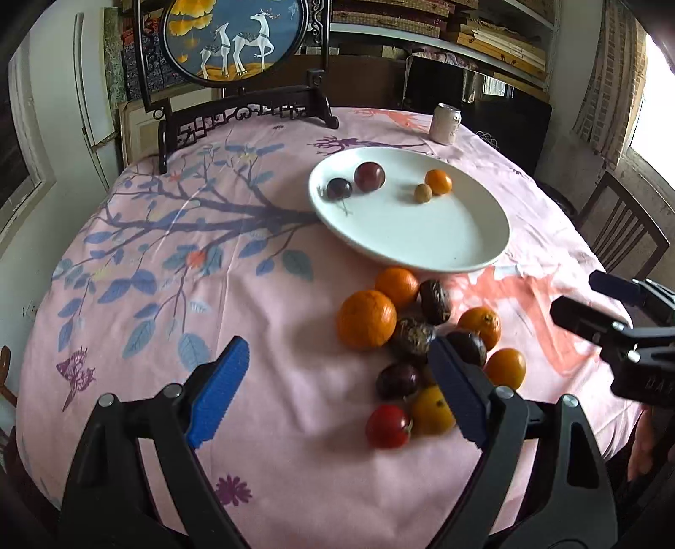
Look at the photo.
In a nearest-first ordering of the dark red tomato at [387, 428] and the dark cherry at [369, 176] by distance from the camera, would placing the dark cherry at [369, 176] first be correct or wrong?
A: correct B: wrong
-> B: wrong
If depth is the z coordinate along the optical axis, pointing away from the lens, is the depth of the dark cherry at [369, 176] lower than that of the dark red tomato at [387, 428]?
A: yes B: no
-> B: no
